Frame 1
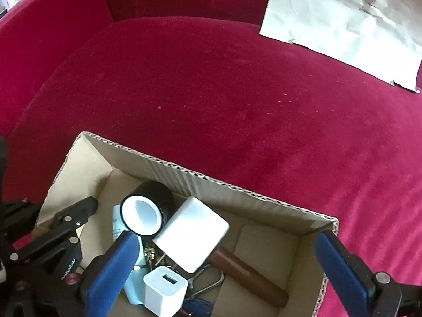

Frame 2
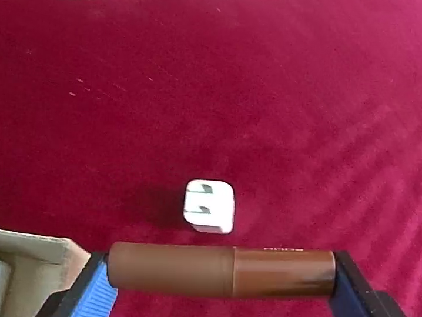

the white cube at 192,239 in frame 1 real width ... 4.1 cm
